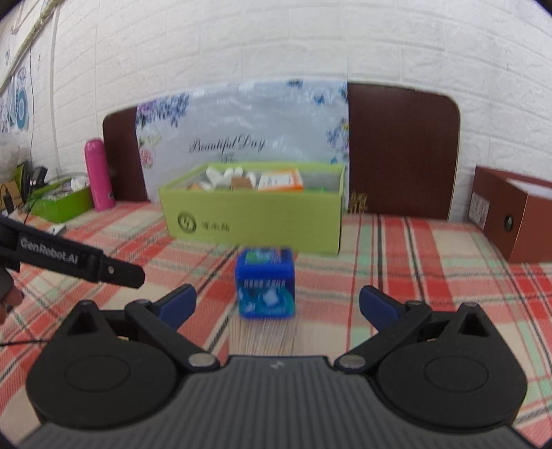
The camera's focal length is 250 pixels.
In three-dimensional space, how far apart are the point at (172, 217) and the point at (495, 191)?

The distance is about 21.1 inches.

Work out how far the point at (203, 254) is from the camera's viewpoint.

The camera is 14.1 inches from the point at (203, 254).

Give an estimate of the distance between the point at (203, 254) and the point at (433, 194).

My estimate is 16.3 inches.

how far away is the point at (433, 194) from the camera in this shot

Close to 16.2 inches.

